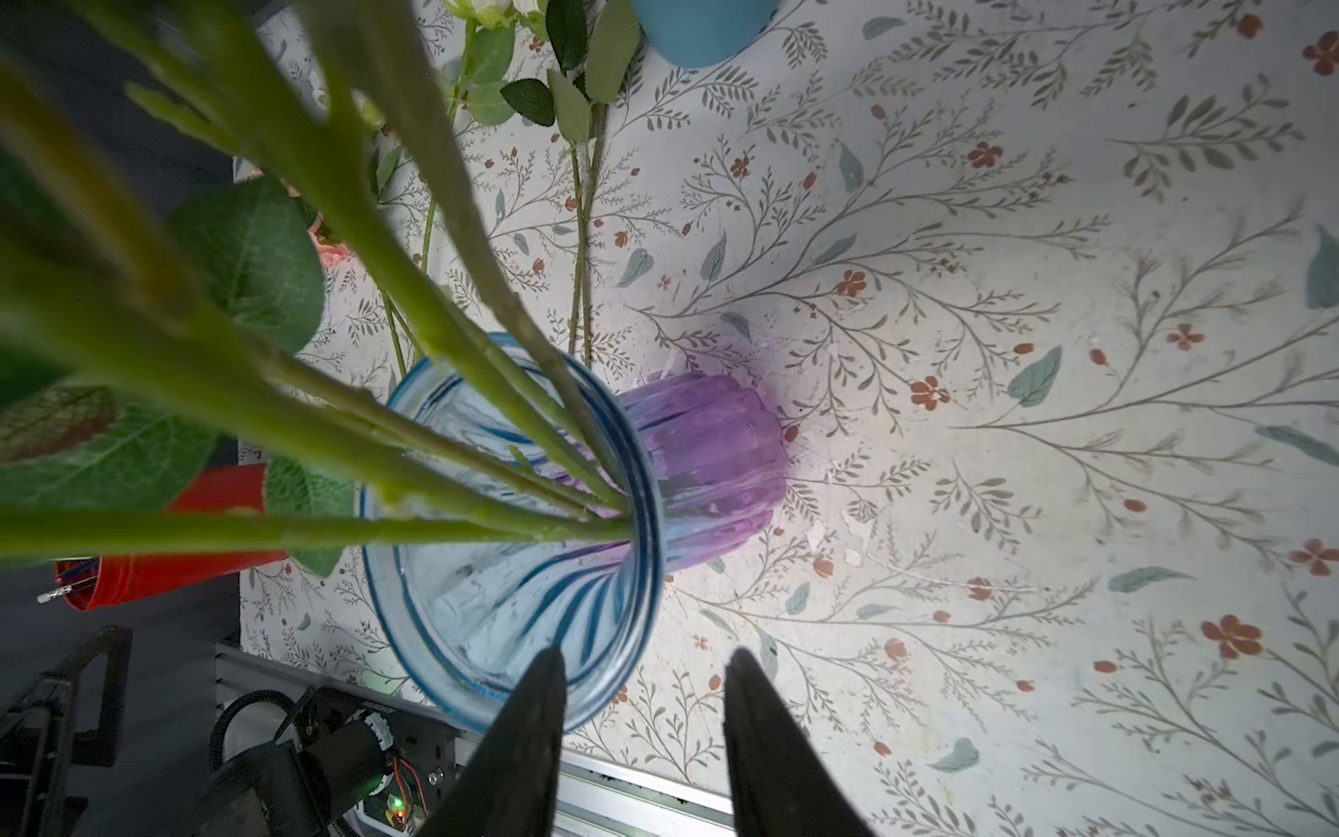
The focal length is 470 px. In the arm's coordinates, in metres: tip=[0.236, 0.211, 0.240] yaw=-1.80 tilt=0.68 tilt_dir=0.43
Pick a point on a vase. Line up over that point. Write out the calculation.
Vase: pixel (476, 605)
Where the gripper would land: (797, 509)
Error right in the picture ~ -0.071 m
Error up in the picture ~ -0.004 m
Picture right, in the arm's axes = (cos(yaw), sin(yaw)) = (cos(-1.80), sin(-1.80)) = (-0.227, -0.974)
Picture up, in the arm's axes = (-sin(yaw), cos(yaw)) = (0.974, -0.227)
Move = error right * picture right + error up * picture up = -0.071 * (-0.227, -0.974) + (-0.004) * (0.974, -0.227) = (0.012, 0.070) m
New position = tip + move = (0.236, 0.211) + (0.012, 0.070) = (0.248, 0.281) m
Length of the move = sqrt(0.012**2 + 0.070**2) = 0.071 m
Lined up already (within 0.02 m)? 0.071 >= 0.02, so no
